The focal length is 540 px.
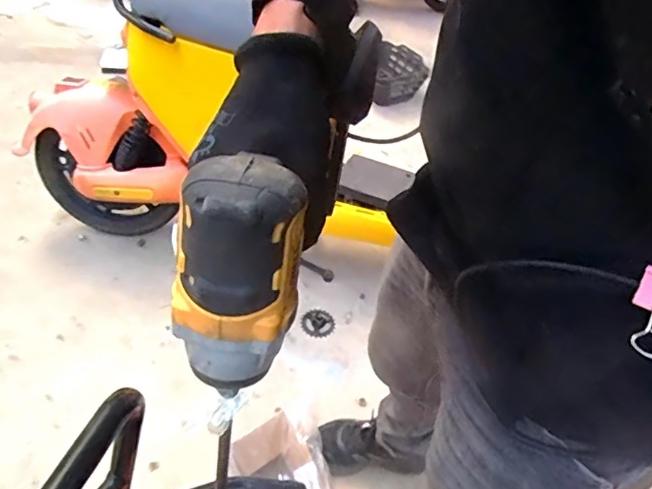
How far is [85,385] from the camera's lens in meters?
1.176

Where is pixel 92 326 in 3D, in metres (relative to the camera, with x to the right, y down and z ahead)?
(-0.552, 0.193, 1.309)

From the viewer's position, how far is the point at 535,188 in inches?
11.22

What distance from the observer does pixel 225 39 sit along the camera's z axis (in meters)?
1.217

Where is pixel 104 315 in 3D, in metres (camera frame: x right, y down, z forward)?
(-0.532, 0.168, 1.330)

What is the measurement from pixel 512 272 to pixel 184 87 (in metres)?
1.007

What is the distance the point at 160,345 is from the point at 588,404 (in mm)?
1062

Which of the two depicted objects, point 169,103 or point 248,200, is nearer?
point 248,200

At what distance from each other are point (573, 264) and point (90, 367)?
1156 mm

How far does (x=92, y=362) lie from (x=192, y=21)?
2.557 feet

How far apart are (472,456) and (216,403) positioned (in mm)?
874

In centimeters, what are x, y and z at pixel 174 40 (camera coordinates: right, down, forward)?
(-30.2, -40.9, 107.7)

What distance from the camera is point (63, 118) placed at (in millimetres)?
1275

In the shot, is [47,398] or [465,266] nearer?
[465,266]

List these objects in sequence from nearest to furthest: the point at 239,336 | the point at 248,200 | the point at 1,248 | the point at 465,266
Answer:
the point at 248,200 → the point at 239,336 → the point at 465,266 → the point at 1,248

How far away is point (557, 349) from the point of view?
12.27 inches

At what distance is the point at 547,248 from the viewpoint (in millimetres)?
291

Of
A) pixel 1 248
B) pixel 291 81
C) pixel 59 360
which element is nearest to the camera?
pixel 291 81

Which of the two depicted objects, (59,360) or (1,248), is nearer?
(59,360)

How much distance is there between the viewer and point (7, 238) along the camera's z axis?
146.7cm

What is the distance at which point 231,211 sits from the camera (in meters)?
0.231

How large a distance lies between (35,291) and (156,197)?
0.393 metres

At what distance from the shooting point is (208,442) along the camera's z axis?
3.858ft
